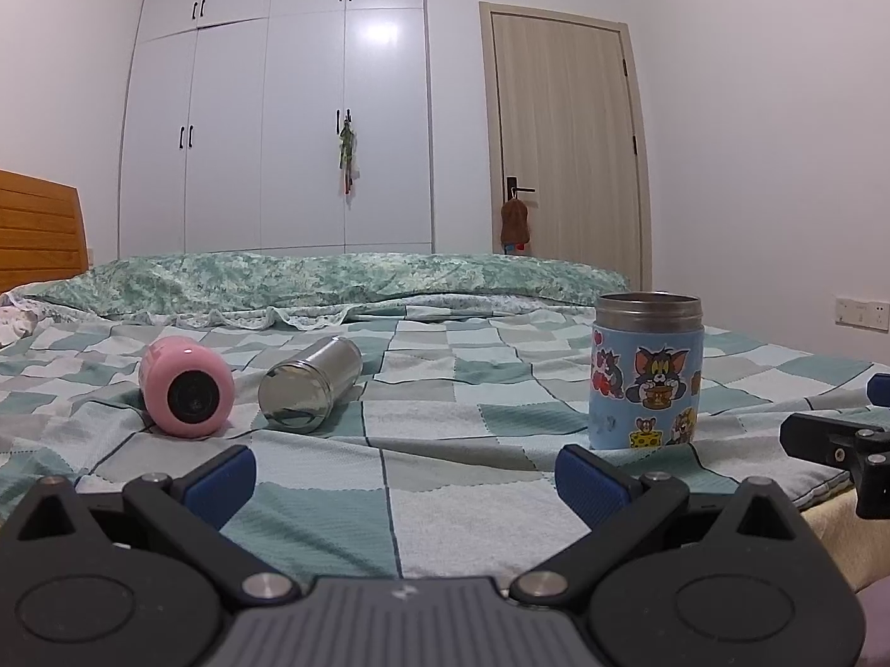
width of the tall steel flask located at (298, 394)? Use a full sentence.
The tall steel flask located at (298, 394) is roughly 5.6 cm across.

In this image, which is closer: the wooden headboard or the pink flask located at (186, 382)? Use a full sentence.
Comparing how far the wooden headboard and the pink flask located at (186, 382) are from the camera, the nearer is the pink flask.

